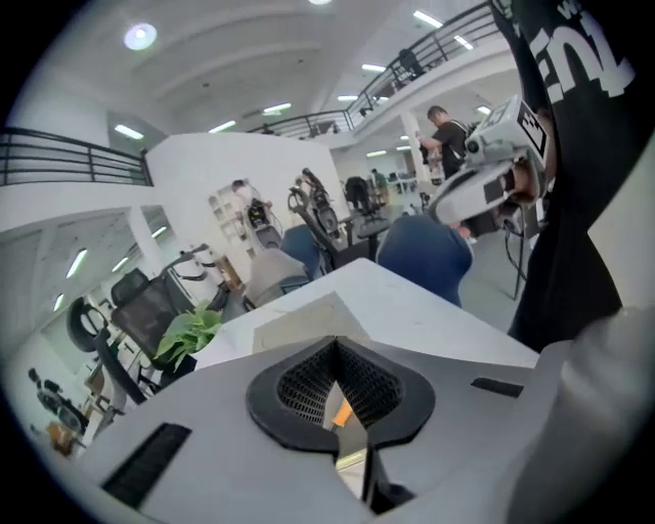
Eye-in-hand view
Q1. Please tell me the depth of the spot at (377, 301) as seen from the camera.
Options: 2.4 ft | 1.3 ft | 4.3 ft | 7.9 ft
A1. 1.3 ft

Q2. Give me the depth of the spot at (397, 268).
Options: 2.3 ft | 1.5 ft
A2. 2.3 ft

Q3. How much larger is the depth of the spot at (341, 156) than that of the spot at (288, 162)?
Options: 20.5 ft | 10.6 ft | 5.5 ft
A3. 5.5 ft

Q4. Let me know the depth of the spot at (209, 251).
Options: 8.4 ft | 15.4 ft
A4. 8.4 ft

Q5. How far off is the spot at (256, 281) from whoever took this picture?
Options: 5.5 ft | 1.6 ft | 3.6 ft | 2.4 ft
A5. 3.6 ft

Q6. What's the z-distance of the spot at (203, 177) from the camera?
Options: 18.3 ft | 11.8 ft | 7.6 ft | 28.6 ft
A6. 7.6 ft

